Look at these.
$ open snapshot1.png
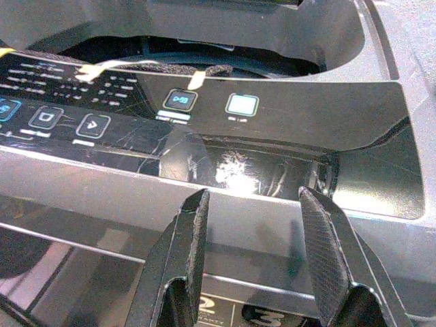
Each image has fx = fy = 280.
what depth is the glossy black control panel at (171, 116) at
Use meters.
about 0.18 m
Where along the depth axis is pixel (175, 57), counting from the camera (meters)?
about 0.50 m
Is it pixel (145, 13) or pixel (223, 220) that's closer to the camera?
pixel (223, 220)
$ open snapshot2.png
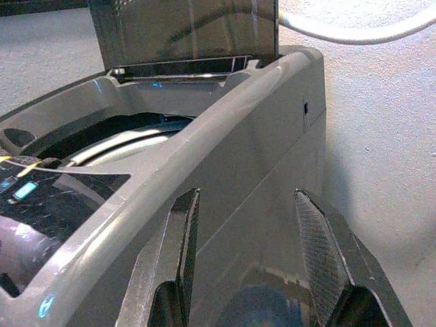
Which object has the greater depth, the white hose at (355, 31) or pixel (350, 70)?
pixel (350, 70)
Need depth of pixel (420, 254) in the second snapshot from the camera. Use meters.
about 0.59 m
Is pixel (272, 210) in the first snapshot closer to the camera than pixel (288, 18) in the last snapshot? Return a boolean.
true
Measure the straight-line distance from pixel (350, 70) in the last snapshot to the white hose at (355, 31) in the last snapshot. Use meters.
about 0.15 m
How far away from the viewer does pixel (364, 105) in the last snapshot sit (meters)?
about 0.52 m
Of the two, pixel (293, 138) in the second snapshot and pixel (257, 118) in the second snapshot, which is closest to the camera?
pixel (257, 118) in the second snapshot
